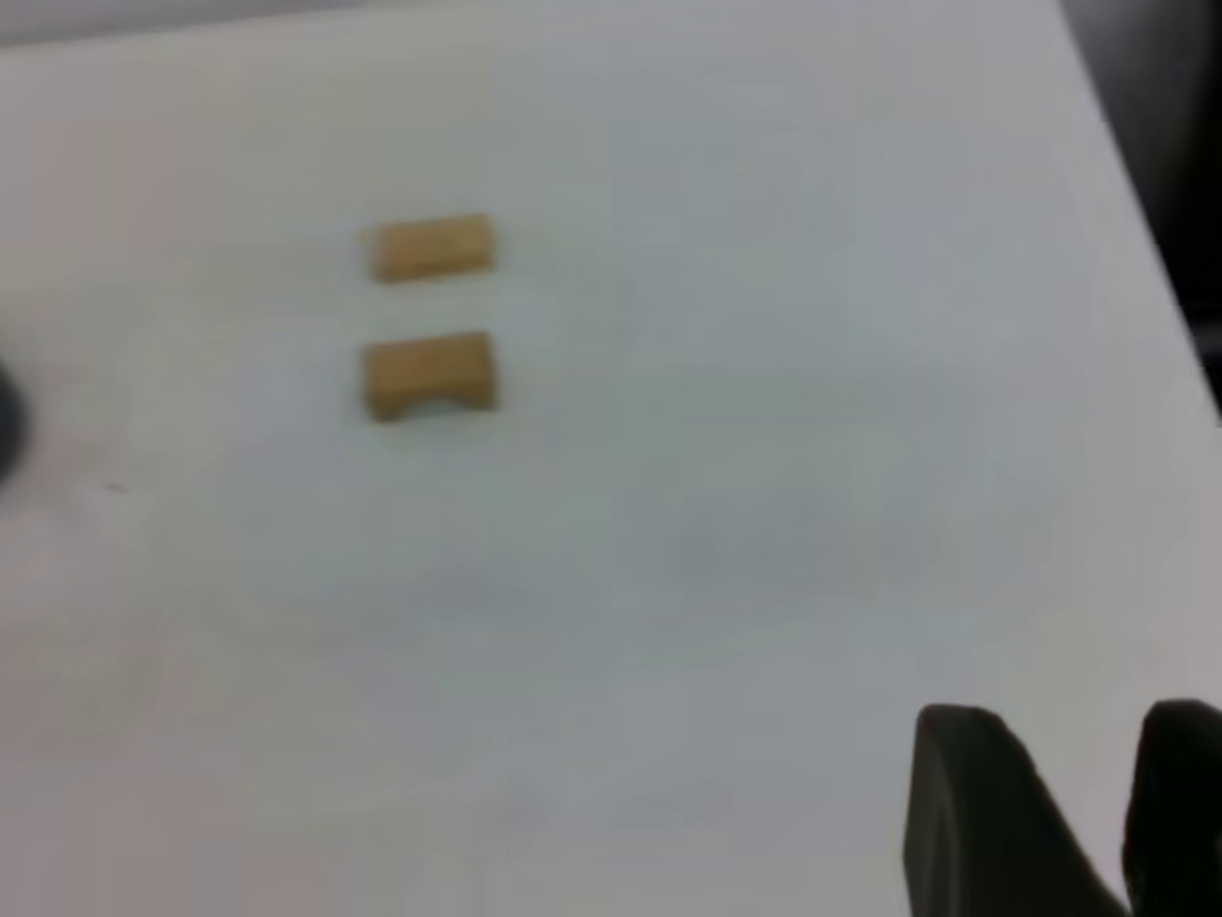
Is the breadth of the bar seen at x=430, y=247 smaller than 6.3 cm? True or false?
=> true
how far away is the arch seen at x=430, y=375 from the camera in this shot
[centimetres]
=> I'd estimate 47.1 cm.
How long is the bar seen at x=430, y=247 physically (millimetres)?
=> around 54 mm
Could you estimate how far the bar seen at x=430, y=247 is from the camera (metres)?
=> It's 0.522 m away.
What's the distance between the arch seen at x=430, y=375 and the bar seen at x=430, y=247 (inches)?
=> I'd say 3.2 in.
